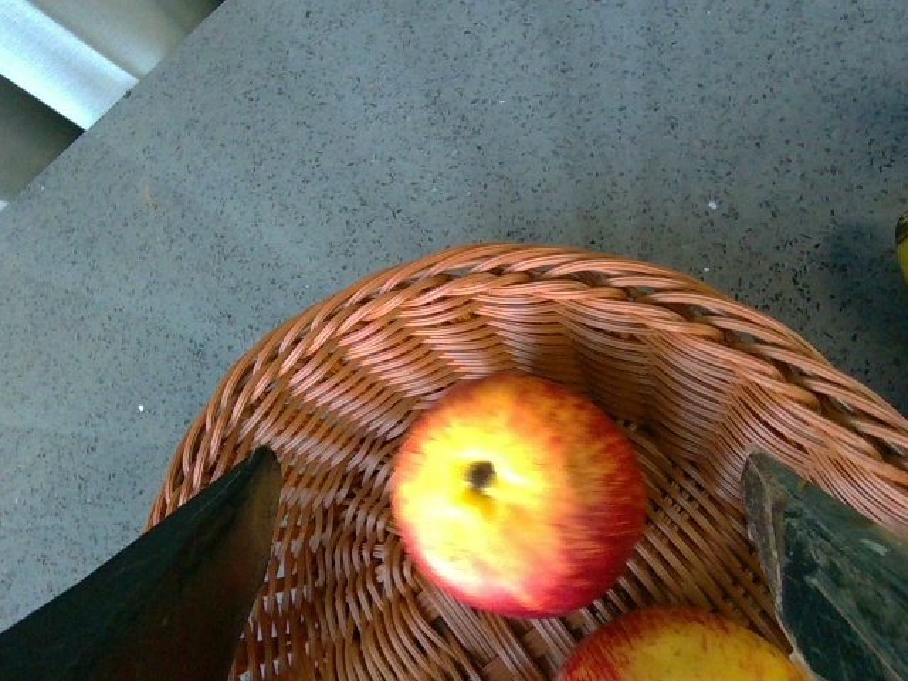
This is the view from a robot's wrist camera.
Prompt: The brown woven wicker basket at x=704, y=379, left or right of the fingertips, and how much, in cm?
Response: For the fingers to line up with the brown woven wicker basket at x=704, y=379, the hand should shift 6.2 cm to the right.

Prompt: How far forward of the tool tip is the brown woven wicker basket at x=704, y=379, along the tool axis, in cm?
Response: Depth-wise, along the approach, the brown woven wicker basket at x=704, y=379 lies in front of the fingers by 5.6 cm.

